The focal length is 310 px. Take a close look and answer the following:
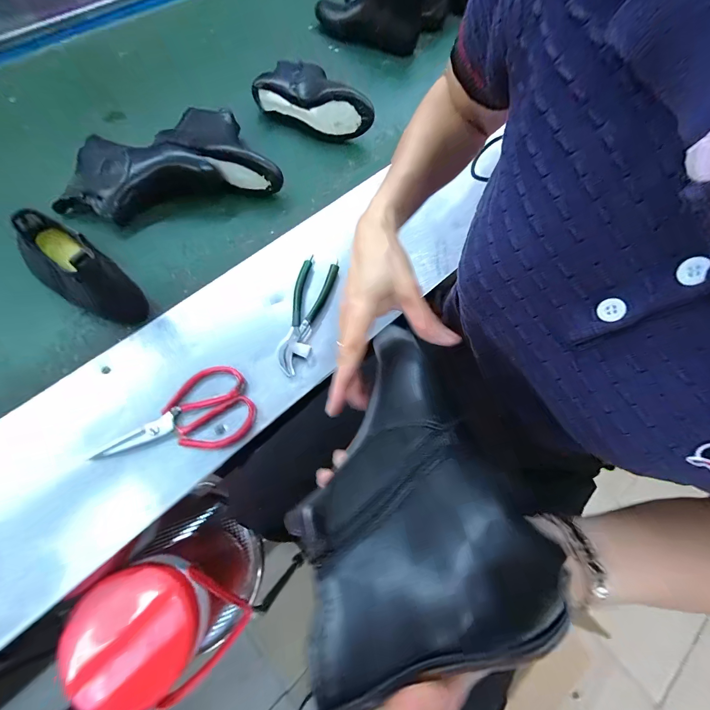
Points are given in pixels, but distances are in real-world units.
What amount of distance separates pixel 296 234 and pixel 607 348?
0.452 metres

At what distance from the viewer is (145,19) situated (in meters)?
0.740

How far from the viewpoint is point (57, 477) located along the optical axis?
37.6 centimetres

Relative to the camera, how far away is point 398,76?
76.3 centimetres

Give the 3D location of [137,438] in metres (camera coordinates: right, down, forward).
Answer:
(-0.275, 0.105, 0.389)

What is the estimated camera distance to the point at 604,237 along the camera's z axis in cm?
16.0

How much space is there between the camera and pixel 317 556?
174mm

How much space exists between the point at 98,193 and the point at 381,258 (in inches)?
21.83

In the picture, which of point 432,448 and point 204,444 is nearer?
point 432,448

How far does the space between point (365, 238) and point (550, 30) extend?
0.519ft

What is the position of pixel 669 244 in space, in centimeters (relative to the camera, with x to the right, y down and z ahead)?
(14.9, -5.2, 14.6)

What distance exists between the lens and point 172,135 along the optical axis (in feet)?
1.735

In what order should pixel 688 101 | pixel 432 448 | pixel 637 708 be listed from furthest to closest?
pixel 637 708
pixel 432 448
pixel 688 101

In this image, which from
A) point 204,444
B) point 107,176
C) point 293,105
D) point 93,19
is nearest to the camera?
point 204,444

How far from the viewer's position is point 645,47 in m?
0.126

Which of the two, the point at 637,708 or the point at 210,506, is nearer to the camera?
the point at 210,506

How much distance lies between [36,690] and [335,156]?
1643 millimetres

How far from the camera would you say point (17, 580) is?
34.4cm

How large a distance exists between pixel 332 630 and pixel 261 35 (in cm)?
139.2

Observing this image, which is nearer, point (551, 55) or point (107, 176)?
point (551, 55)

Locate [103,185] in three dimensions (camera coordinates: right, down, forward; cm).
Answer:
(-42.3, -28.4, 51.7)

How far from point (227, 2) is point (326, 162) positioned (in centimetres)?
69.3

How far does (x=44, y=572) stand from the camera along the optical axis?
1.129 feet
